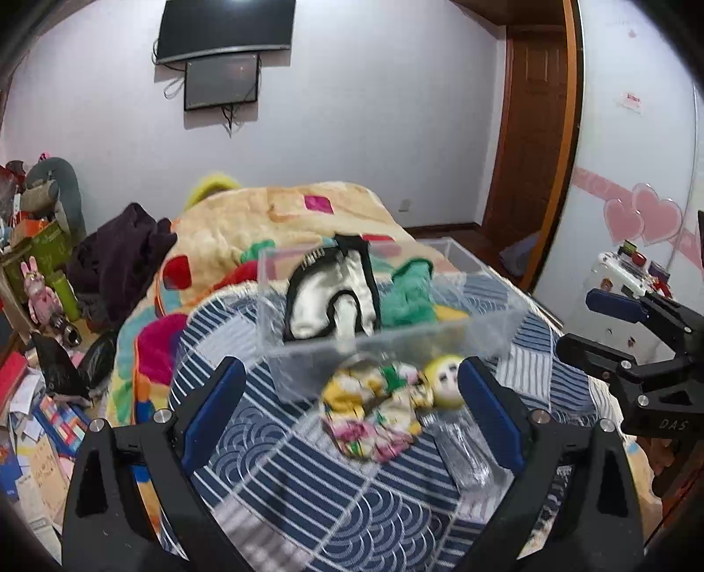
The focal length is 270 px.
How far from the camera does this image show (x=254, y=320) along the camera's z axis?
11.68 inches

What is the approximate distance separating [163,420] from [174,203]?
1579mm

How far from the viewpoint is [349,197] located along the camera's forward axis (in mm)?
862

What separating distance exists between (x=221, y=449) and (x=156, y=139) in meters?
1.530

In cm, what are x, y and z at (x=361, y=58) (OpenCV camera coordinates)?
(5.1, -132.8, 118.0)

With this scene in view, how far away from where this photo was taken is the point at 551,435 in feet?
0.174

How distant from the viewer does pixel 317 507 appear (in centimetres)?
14.0

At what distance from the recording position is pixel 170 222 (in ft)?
2.327

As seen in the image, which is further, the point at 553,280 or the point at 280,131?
the point at 280,131

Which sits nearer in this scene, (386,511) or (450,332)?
(386,511)

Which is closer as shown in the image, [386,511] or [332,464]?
[386,511]

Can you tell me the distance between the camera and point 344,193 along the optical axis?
86.9 cm

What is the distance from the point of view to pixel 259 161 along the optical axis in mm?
1331

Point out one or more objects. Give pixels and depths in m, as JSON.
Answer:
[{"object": "patchwork blanket", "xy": [264, 211], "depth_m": 0.714}, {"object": "green cloth", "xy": [409, 295], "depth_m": 0.263}, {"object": "black-and-white cloth", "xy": [335, 295], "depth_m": 0.243}, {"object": "wooden door", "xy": [528, 132], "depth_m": 1.487}, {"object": "blue striped quilt", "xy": [308, 484], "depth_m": 0.155}, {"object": "yellow hood", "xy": [445, 381], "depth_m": 0.205}]

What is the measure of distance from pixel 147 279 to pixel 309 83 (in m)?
1.301

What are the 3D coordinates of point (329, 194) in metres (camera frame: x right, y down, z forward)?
(-0.074, -0.293, 0.842)

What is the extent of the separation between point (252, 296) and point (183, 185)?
1.305 metres

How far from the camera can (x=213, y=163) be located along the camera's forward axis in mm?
1220
